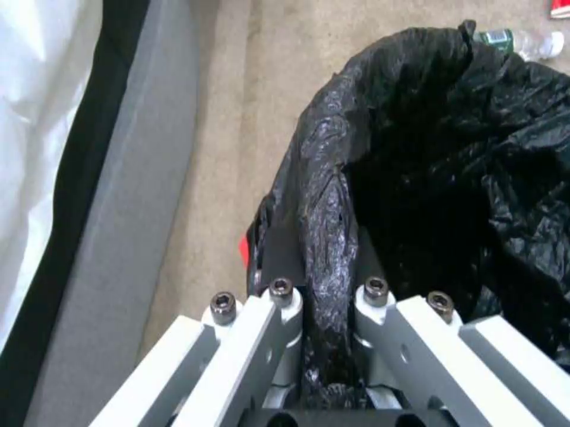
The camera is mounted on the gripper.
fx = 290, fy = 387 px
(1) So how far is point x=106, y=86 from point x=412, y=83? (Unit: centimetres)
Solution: It's about 50.6 cm.
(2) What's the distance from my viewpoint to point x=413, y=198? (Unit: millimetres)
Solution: About 195 mm.
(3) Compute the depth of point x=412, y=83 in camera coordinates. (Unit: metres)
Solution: Point x=412, y=83 sits about 0.148 m away.
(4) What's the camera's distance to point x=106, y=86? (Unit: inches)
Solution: Depth: 18.9 in.
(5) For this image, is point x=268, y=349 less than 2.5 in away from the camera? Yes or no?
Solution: no
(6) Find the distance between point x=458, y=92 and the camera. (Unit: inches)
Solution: The depth is 6.4 in.
